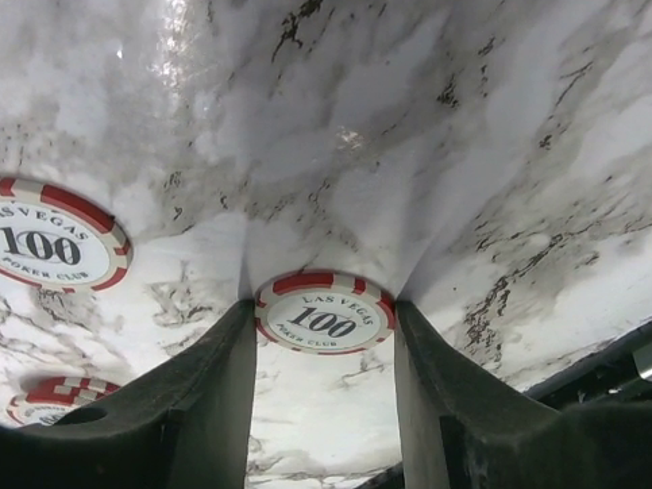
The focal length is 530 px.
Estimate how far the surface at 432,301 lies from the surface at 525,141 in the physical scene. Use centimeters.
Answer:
5.9
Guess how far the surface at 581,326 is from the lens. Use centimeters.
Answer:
15.1
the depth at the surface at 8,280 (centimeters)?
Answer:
14.8
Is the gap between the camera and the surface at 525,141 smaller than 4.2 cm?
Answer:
Nope.
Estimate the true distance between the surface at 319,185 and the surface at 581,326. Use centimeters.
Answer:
9.3
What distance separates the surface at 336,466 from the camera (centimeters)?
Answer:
27.3
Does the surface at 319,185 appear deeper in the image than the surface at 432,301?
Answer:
Nope.
